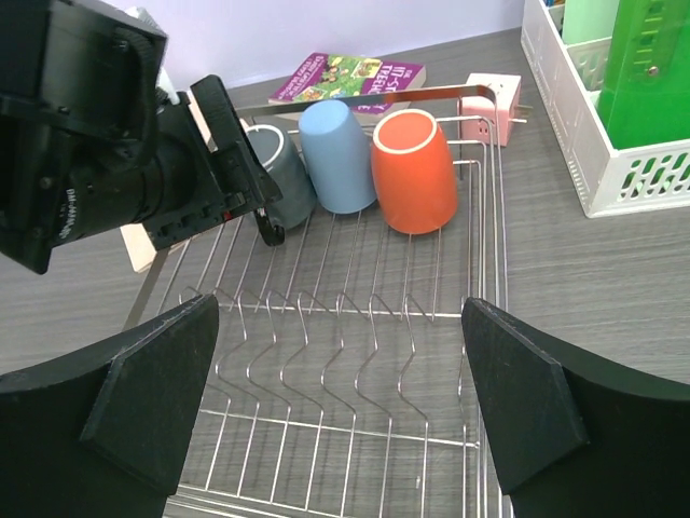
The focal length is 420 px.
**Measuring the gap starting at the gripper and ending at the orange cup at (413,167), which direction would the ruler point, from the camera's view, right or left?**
right

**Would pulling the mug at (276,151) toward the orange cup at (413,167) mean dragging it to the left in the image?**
no

